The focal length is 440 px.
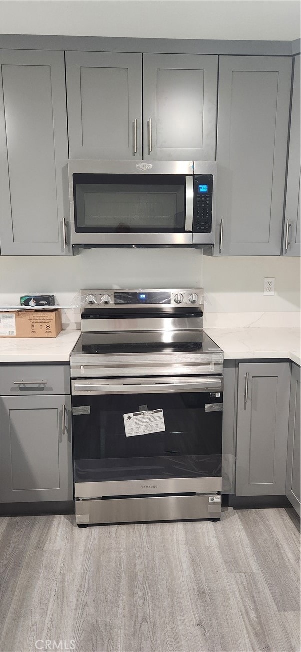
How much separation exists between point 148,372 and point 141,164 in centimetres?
104

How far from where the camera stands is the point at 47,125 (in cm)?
220

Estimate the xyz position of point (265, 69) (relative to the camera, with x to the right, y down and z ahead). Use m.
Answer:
(0.58, -1.30, 2.22)

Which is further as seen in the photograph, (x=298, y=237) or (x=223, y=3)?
(x=298, y=237)

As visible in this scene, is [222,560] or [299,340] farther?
[299,340]

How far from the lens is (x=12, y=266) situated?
2602 mm

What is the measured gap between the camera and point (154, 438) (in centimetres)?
216

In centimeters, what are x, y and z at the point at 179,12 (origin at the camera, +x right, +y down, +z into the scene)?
(13, -138, 193)

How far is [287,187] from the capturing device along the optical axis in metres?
2.33

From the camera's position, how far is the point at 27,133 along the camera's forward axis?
2.21 meters

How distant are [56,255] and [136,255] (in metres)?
0.51

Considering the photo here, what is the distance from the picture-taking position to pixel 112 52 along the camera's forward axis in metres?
2.15

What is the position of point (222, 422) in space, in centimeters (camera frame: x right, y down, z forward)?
(36, 48, 219)

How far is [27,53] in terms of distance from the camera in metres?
2.14

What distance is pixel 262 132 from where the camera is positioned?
89.7 inches

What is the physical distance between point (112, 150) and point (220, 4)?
0.78 metres

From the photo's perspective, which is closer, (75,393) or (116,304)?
(75,393)

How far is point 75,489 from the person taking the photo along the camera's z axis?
2186 mm

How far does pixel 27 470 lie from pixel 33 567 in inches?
17.6

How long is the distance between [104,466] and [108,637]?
0.73m

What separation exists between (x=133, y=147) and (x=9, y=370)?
1276 mm
